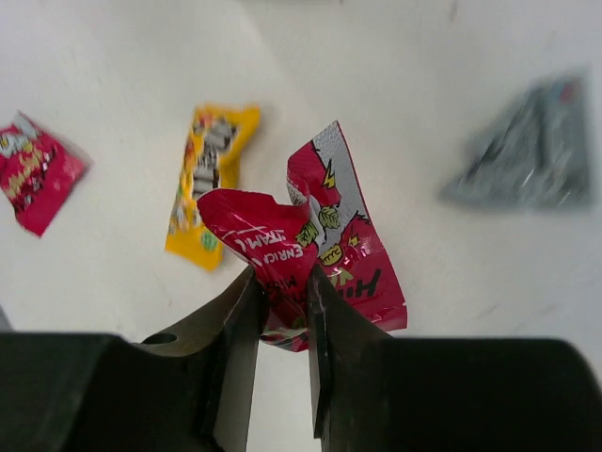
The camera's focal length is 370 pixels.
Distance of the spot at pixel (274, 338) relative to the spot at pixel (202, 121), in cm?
Best guess: 20.0 cm.

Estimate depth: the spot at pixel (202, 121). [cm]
The camera is 28.1 cm from the spot at pixel (202, 121).

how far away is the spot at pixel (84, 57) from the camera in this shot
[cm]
Maybe 33.1 cm.

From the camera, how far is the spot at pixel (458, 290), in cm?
It's 26.7 cm away.

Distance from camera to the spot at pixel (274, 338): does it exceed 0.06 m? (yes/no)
Yes.

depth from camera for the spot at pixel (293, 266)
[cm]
12.2 cm, roughly.

